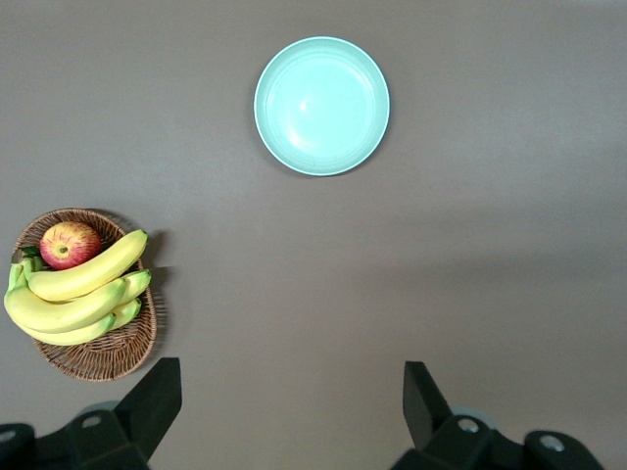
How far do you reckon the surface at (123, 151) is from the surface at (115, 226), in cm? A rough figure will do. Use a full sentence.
The direct distance between the surface at (123, 151) and the surface at (115, 226) works out to 12 centimetres.
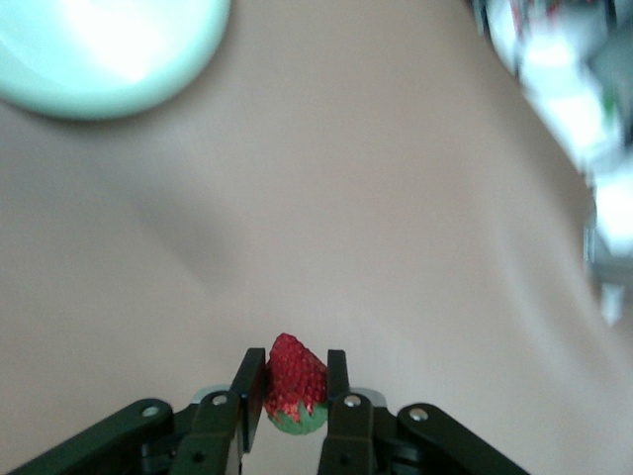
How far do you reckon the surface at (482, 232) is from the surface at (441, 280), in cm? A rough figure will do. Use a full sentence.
The direct distance between the surface at (482, 232) and the surface at (441, 280) works out to 6 centimetres.
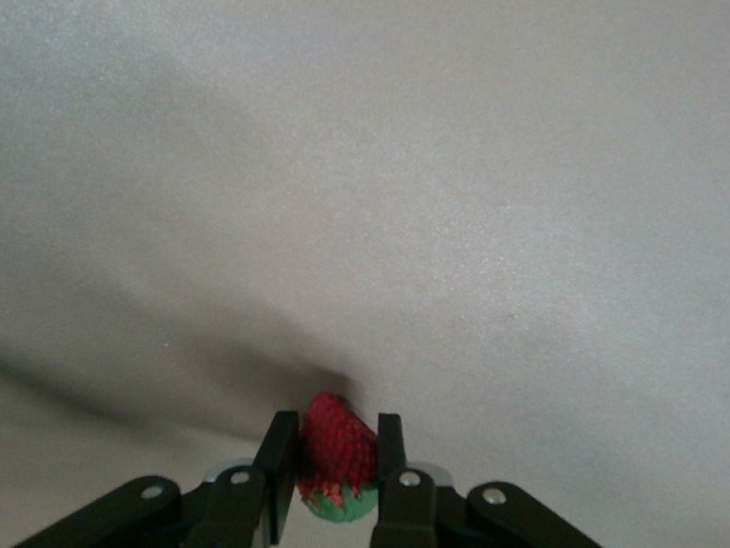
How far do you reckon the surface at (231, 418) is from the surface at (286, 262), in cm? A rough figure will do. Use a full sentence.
The direct distance between the surface at (231, 418) and the surface at (286, 262) works out to 6 centimetres.
